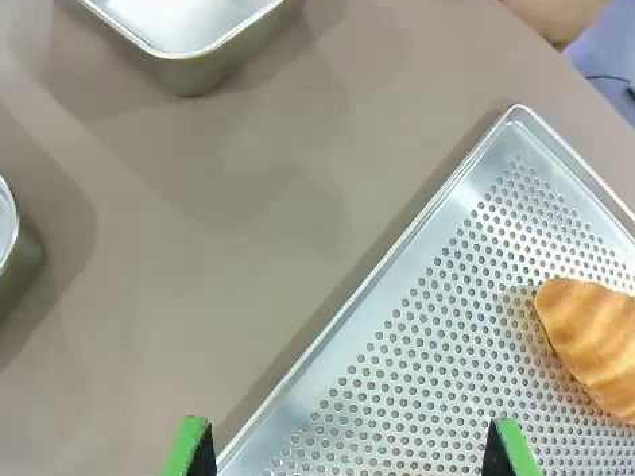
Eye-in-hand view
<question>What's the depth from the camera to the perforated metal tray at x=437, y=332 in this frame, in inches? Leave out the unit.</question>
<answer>10.6</answer>
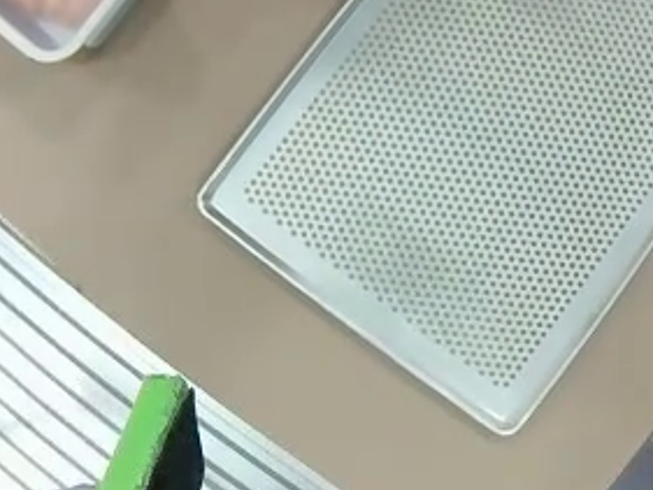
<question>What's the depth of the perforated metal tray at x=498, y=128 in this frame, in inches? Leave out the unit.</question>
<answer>25.0</answer>
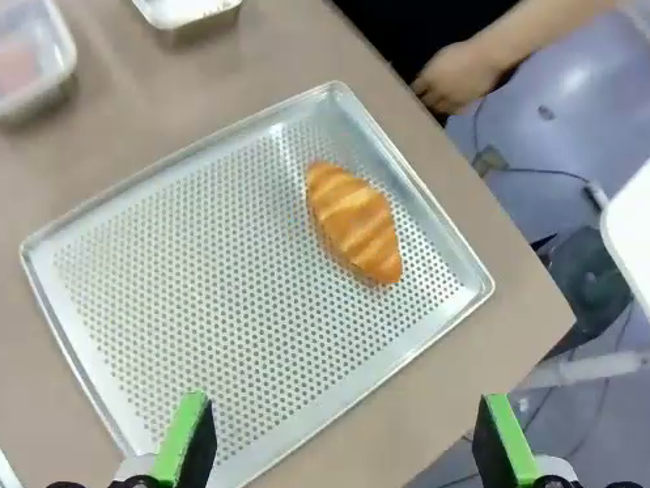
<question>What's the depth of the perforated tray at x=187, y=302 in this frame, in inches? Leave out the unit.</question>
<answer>17.0</answer>
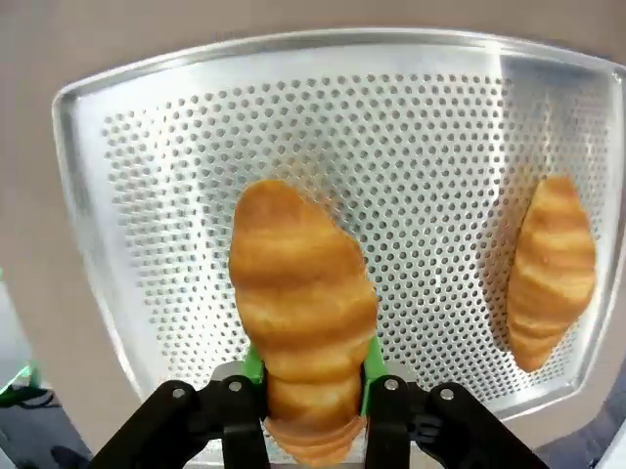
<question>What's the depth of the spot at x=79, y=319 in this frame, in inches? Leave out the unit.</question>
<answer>8.7</answer>
